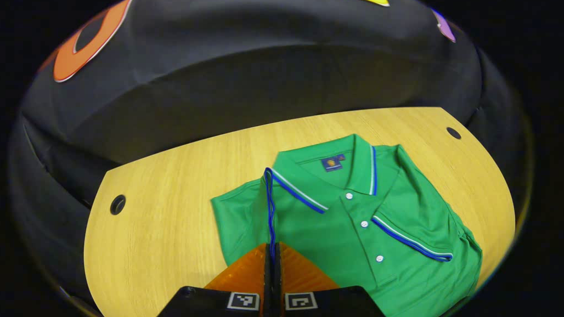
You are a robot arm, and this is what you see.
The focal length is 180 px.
Report the depth value at the point at (195, 232). Round it. Tell me briefly. Answer: The depth is 19 cm.
Report the depth value at the point at (373, 81). Round it. Tell me briefly. Answer: The depth is 30 cm.
Report the depth value at the point at (310, 128). Round it. Tell me briefly. Answer: The depth is 32 cm.
Report the depth value at the point at (315, 281). Round it. Tell me briefly. Answer: The depth is 7 cm.
